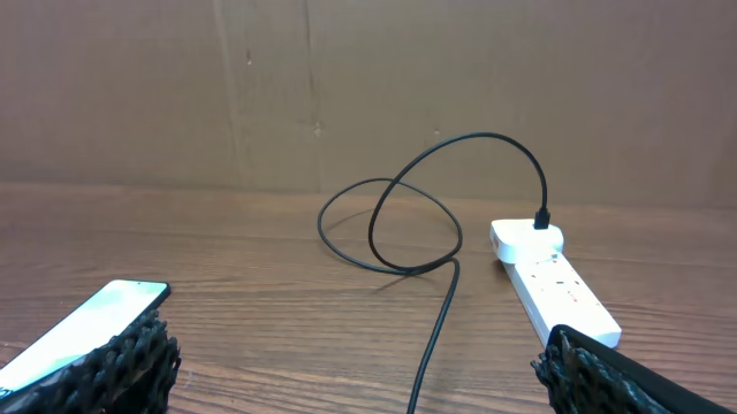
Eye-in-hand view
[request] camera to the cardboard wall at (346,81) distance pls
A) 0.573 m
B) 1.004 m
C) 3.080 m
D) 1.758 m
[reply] A)
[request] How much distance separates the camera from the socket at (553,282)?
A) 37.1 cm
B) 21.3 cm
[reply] A)
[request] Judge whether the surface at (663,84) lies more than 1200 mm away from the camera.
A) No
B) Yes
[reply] A)
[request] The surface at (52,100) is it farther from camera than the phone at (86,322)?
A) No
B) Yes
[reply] B)
